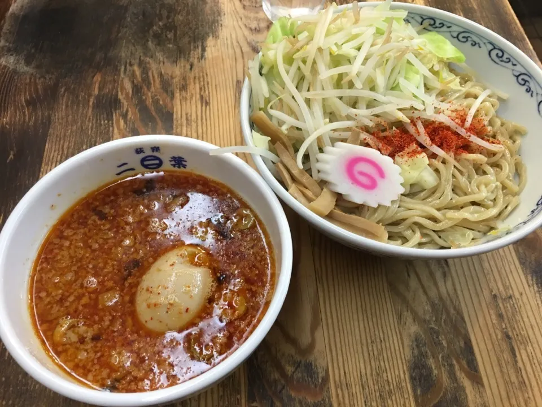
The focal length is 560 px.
- measured depth of the soft boiled egg (centimetres): 28.9
